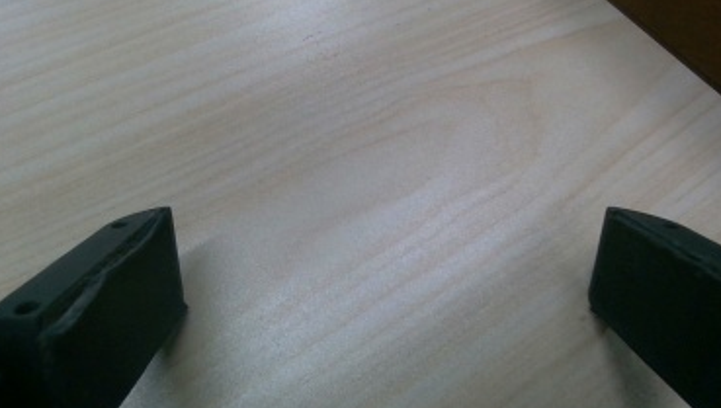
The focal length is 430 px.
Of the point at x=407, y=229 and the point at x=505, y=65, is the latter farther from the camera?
yes

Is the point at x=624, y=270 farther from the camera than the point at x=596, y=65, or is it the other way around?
The point at x=596, y=65, it's more distant.

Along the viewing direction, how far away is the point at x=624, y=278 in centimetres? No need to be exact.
That's 8 centimeters.

